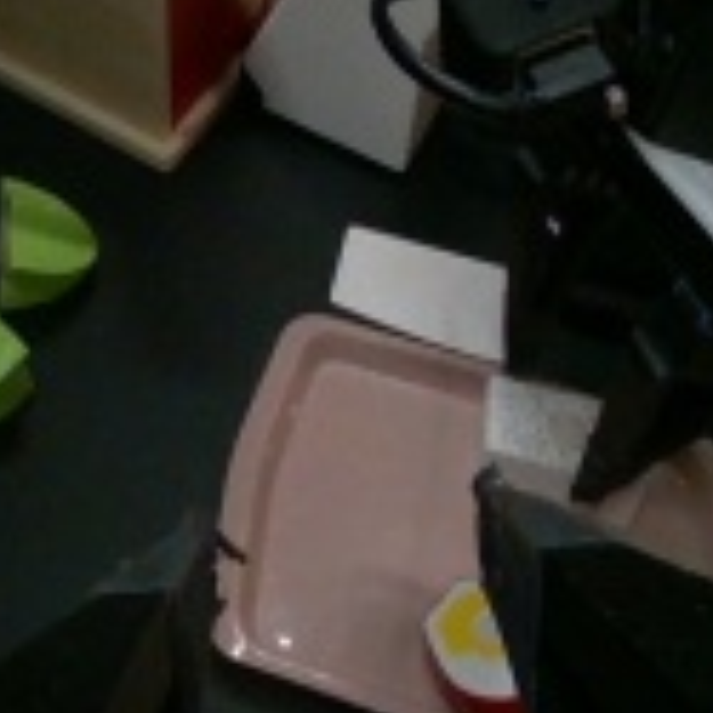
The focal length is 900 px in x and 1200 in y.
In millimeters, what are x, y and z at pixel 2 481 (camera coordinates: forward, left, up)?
(368, 148, -40)

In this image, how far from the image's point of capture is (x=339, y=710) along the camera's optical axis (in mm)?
331

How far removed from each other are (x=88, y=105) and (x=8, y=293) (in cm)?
11.9

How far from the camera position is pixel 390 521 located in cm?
37.7

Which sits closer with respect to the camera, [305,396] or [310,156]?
[305,396]

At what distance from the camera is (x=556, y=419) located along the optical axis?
0.391 metres

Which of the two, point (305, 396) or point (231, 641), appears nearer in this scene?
point (231, 641)

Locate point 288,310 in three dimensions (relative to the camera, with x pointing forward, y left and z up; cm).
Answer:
(44.1, 3.4, 1.6)

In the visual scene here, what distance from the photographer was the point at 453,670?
321 millimetres

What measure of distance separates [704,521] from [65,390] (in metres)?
0.285

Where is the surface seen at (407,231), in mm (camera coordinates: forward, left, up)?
(483, -27, 50)

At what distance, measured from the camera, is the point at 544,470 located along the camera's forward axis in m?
0.377

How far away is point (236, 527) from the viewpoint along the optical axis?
1.167 feet

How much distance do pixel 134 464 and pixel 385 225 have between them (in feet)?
0.572

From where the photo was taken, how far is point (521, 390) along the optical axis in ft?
1.307

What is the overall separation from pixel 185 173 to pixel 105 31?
0.223 feet

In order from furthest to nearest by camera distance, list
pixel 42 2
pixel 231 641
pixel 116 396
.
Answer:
1. pixel 42 2
2. pixel 116 396
3. pixel 231 641

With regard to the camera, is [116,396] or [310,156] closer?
[116,396]

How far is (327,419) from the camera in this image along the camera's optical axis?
0.404 meters

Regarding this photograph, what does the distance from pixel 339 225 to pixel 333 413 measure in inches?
4.05

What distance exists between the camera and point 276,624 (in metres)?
0.344

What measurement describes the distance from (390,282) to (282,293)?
0.181 feet

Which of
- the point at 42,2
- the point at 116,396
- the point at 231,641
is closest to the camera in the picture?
the point at 231,641
